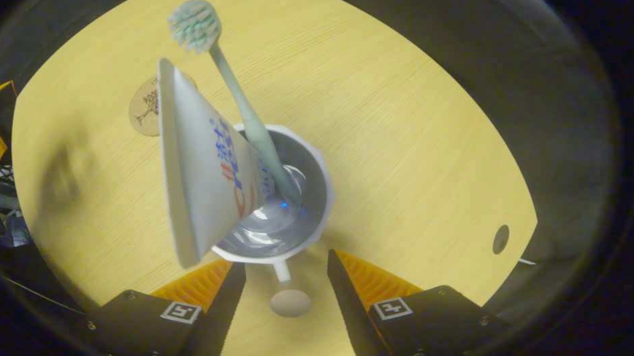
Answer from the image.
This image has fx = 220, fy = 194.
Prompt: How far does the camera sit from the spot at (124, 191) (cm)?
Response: 17.2 cm

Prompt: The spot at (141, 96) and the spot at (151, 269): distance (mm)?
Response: 241 mm

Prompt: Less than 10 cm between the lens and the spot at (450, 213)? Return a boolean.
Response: false

